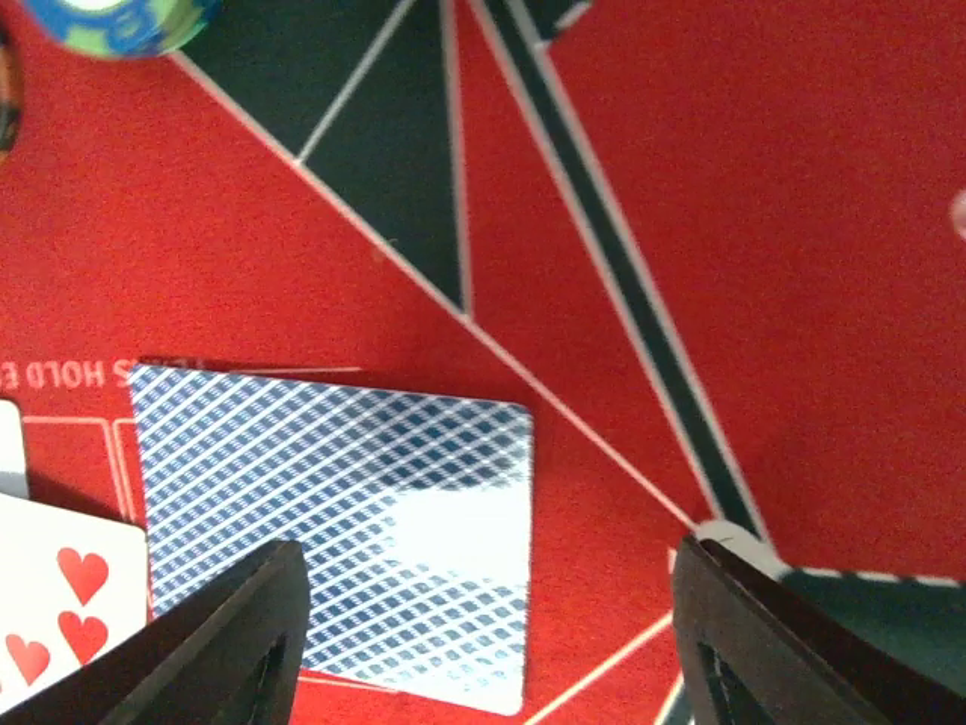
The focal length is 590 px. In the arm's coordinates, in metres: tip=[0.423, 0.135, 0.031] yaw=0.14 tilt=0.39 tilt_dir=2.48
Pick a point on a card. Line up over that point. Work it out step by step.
Card: at (71, 567)
Where the gripper would land: (505, 546)
Error right in the picture ~ -0.103 m
Error up in the picture ~ -0.020 m
Picture right, in the arm's axes = (cos(yaw), sin(yaw)) = (cos(0.14), sin(0.14)) = (0.990, 0.140)
Picture up, in the arm's axes = (-sin(yaw), cos(yaw)) = (-0.140, 0.990)
Move = error right * picture right + error up * picture up = -0.103 * (0.990, 0.140) + (-0.020) * (-0.140, 0.990) = (-0.099, -0.034) m
Goal = tip + move = (0.423, 0.135) + (-0.099, -0.034) = (0.324, 0.101) m
Distance to move = sqrt((-0.099)**2 + (-0.034)**2) = 0.105 m
Already lined up (within 0.02 m)? 0.105 >= 0.02, so no
